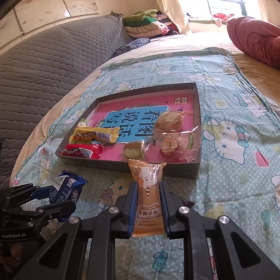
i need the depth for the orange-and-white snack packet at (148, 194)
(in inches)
4.3 inches
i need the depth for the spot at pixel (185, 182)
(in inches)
6.6 inches
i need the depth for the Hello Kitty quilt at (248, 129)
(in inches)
7.4 inches
